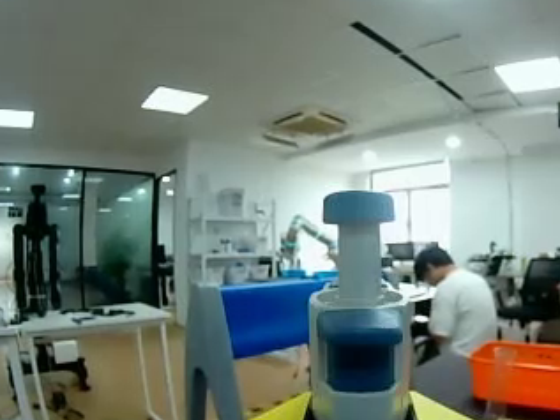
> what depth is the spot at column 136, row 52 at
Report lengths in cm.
~283 centimetres
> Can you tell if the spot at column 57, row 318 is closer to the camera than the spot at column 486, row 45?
yes
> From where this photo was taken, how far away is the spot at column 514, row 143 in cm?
~442 centimetres
